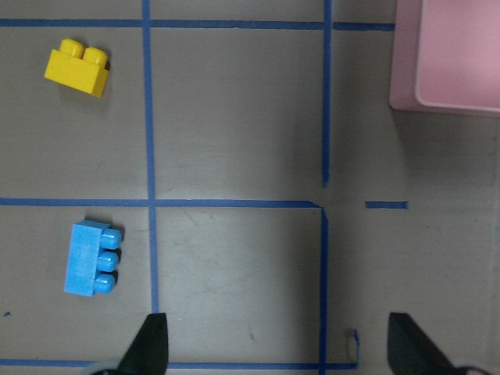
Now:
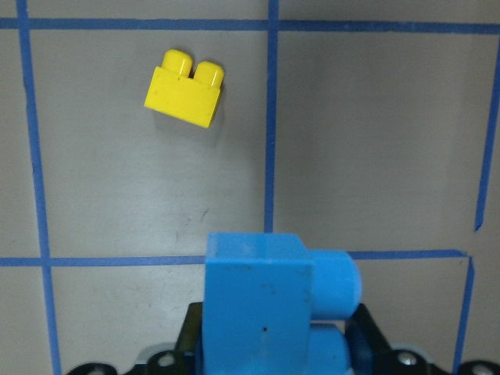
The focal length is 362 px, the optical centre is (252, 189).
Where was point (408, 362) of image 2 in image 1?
on the gripper
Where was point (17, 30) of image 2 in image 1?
out of view
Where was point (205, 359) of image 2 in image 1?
on the gripper
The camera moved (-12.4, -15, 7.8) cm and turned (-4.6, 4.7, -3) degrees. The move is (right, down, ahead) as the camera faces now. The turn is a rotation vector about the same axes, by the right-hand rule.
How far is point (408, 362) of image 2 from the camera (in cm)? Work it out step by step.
Match in image 1: it moves with the camera, so can't triangulate
Depth by eye: about 10.6 cm
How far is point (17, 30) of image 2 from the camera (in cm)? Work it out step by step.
Match in image 1: out of view, so can't triangulate
Depth by eye: about 34.6 cm
